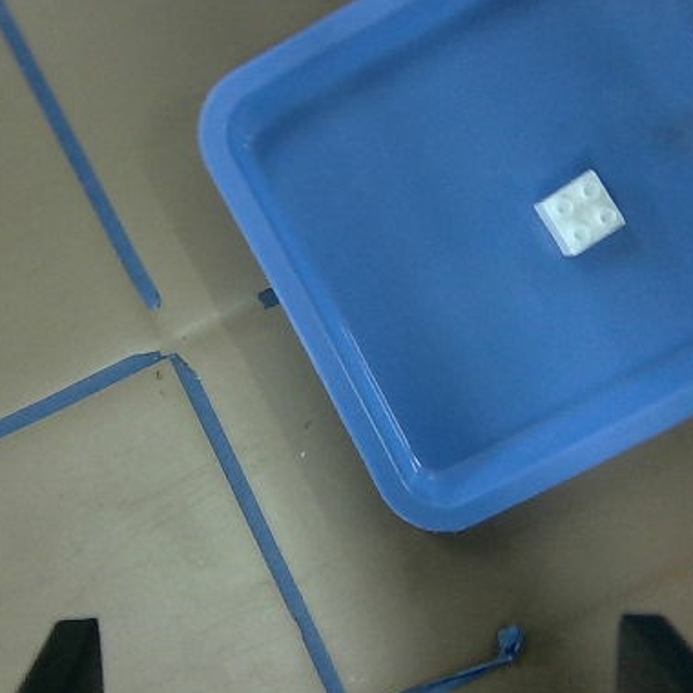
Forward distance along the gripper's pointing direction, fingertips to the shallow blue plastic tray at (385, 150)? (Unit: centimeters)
32

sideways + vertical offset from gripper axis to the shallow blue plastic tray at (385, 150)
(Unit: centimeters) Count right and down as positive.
[4, -12]

